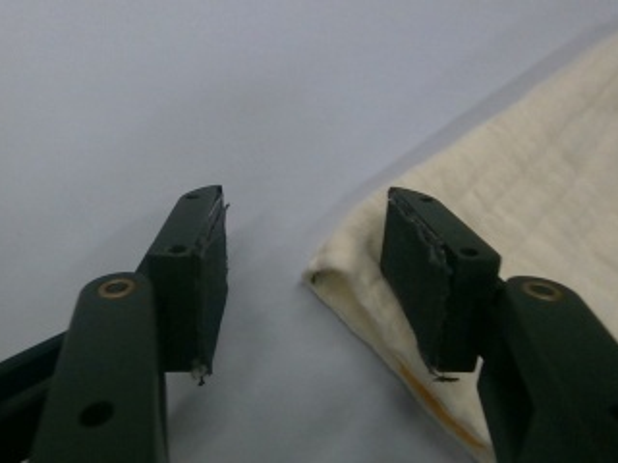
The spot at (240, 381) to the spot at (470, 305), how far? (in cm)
5.8 centimeters.
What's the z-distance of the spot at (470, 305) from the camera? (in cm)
7.6 centimeters.
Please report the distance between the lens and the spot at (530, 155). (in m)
0.147 meters.
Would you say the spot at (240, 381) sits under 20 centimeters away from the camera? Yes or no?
Yes.
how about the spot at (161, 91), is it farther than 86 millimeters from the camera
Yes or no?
Yes.
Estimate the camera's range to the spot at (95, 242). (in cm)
11.5 centimeters.
